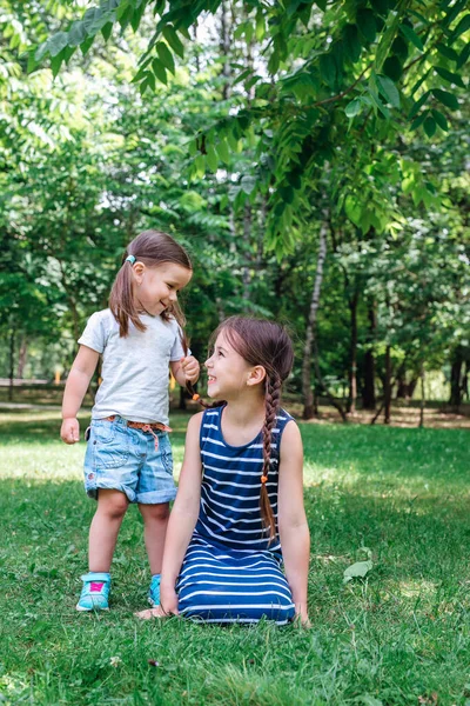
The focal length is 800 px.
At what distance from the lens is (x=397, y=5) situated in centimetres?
383

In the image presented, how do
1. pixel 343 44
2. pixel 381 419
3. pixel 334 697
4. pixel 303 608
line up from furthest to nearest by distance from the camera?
pixel 381 419 → pixel 343 44 → pixel 303 608 → pixel 334 697

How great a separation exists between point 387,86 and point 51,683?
8.88ft

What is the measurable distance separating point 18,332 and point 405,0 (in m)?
22.3

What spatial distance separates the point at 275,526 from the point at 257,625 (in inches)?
20.1

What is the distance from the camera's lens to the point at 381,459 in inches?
372

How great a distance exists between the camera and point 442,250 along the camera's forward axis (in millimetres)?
14977

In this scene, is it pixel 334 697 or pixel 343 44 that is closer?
pixel 334 697

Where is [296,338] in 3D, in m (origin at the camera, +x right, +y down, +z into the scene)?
(0.26, -0.06, 3.44)

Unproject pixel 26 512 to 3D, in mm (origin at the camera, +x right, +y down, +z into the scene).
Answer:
(-1446, 1104, 5578)

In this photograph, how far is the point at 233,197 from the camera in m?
5.91

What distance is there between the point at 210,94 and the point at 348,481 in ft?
29.6

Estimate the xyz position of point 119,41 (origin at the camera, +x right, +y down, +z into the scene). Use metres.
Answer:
(-2.97, -7.97, 20.64)

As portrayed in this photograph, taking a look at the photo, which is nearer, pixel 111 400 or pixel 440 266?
pixel 111 400

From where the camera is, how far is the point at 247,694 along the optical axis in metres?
2.19

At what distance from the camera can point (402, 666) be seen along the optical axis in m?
2.44

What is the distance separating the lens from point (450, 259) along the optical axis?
14.7 meters

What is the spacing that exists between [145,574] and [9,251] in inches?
458

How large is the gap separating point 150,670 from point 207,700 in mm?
281

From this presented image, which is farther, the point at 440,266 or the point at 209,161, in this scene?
the point at 440,266

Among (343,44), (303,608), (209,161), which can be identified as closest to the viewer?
(303,608)

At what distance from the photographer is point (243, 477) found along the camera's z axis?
3318mm

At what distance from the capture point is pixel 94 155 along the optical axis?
12320 millimetres
